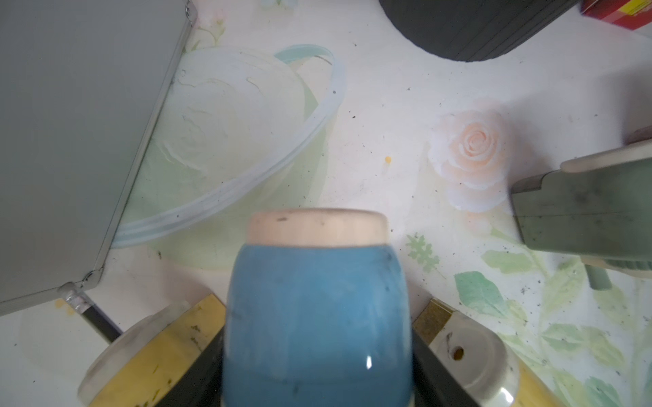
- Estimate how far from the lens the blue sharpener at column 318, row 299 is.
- 0.058 meters
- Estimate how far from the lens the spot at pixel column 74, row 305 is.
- 0.128 meters
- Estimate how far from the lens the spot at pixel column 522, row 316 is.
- 0.204 meters
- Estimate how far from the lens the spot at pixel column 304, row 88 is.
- 0.219 meters
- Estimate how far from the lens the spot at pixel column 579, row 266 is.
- 0.210 meters
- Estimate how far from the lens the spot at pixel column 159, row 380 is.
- 0.113 meters
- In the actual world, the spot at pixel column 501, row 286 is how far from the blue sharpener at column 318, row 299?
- 0.227 meters
